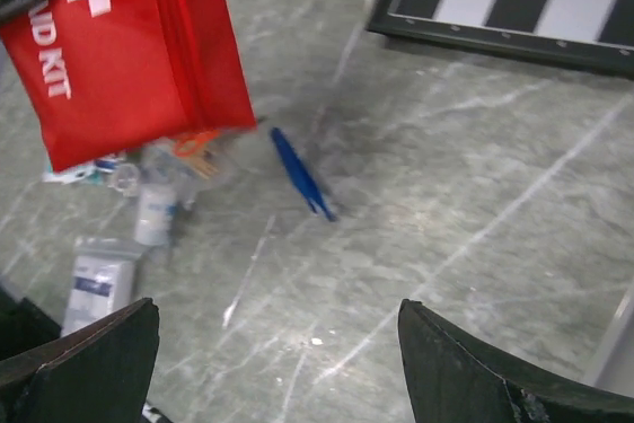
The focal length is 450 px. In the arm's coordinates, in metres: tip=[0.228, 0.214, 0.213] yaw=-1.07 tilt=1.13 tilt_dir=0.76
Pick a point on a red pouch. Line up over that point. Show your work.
Red pouch: pixel (123, 67)
Where the gripper would land: (417, 324)
Offset right in the image ≈ -0.110 m
Offset up in the image ≈ 0.135 m
Image right, in the arm's axes = (cos(yaw), sin(yaw)) = (cos(-1.07), sin(-1.07)) = (0.480, -0.877)
Image up, in the arm's axes = (-sin(yaw), cos(yaw)) = (0.877, 0.480)
Move = offset right · image right + offset up · image up = -0.110 · (0.480, -0.877) + 0.135 · (0.877, 0.480) = (0.066, 0.161) m
New position = tip + move = (0.228, 0.214) + (0.066, 0.161) = (0.294, 0.375) m
Length of the move = √(0.066² + 0.161²) = 0.174 m
Lined up to begin with (within 0.02 m)? 0.174 ≥ 0.02, so no
